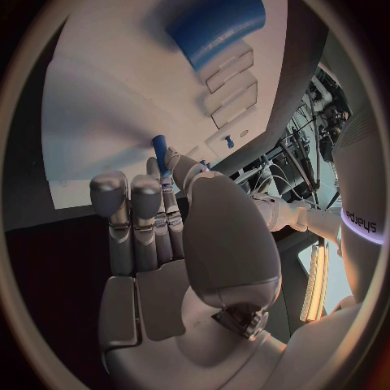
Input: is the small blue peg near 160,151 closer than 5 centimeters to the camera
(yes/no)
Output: No
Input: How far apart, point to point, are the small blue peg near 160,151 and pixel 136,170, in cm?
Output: 7.5 centimeters or so.
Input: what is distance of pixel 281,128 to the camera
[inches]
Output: About 12.7 inches.
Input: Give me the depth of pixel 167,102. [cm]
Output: 9.7 centimeters or so.
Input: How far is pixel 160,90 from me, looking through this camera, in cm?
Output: Somewhere near 8.1 centimeters.
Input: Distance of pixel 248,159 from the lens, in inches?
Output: Approximately 20.9 inches.
